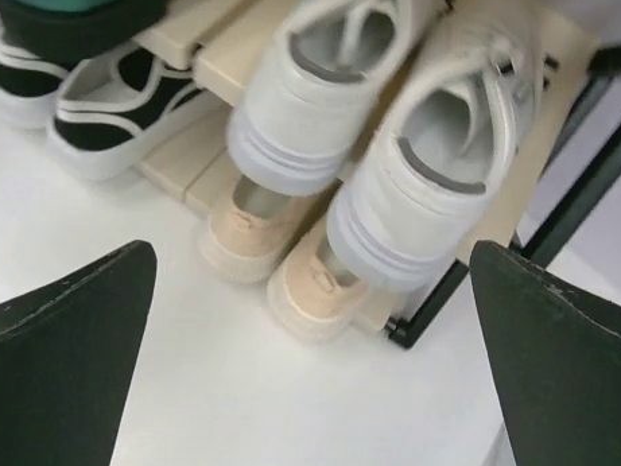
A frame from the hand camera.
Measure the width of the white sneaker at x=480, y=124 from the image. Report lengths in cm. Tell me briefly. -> To grasp the white sneaker at x=480, y=124, the gripper must open about 6.3cm.
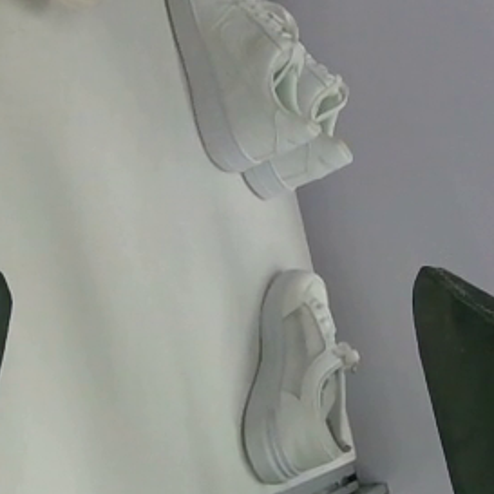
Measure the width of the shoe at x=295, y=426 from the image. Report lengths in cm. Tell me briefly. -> To grasp the shoe at x=295, y=426, the gripper must open about 8.3cm.
